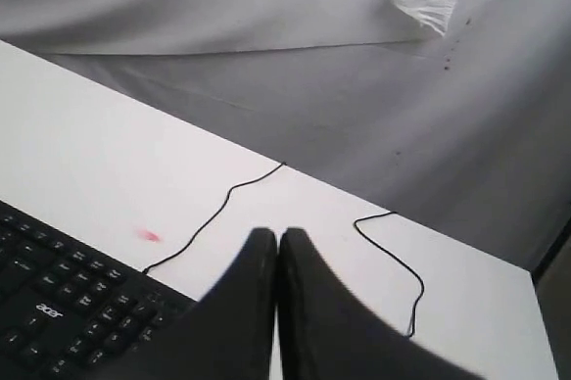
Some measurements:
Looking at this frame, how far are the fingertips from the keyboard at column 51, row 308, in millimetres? approximately 334 mm
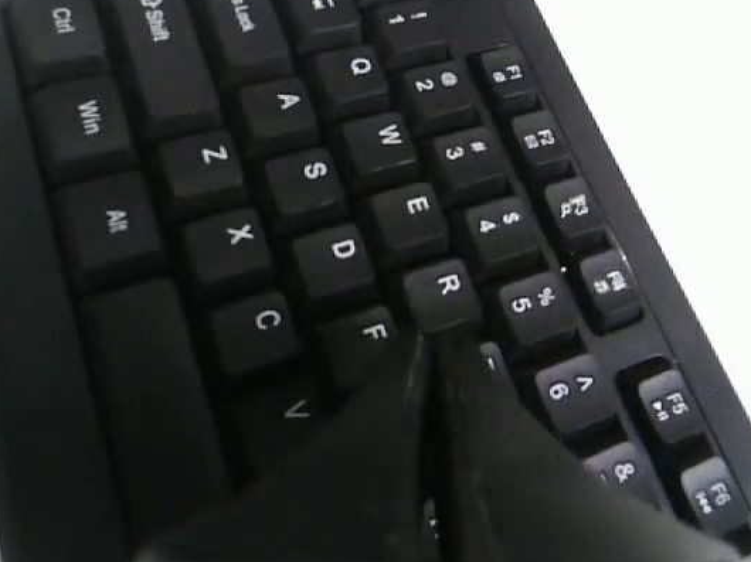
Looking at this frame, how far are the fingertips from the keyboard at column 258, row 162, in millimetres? approximately 67 mm
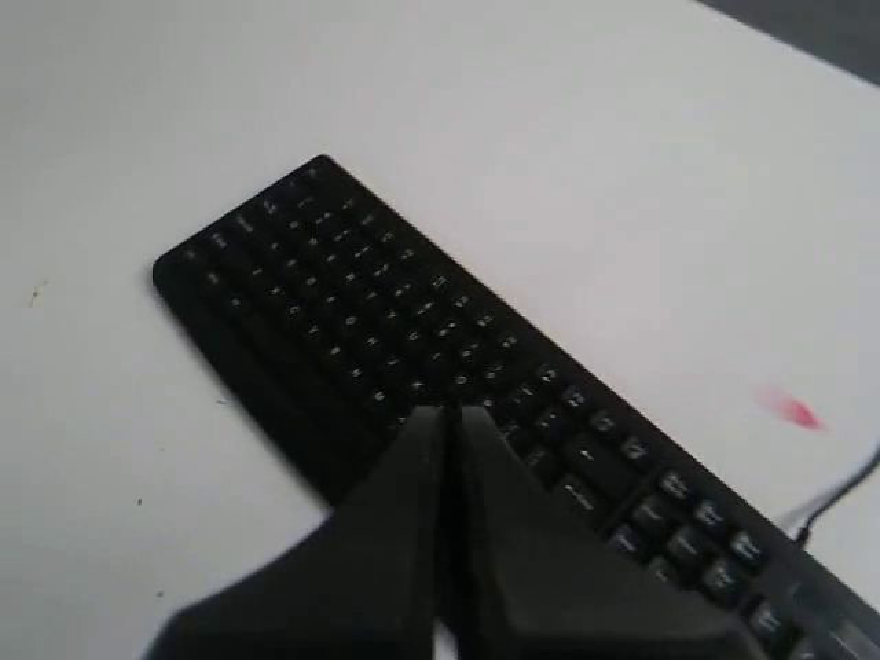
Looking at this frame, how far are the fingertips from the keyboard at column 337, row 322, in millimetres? approximately 269 mm
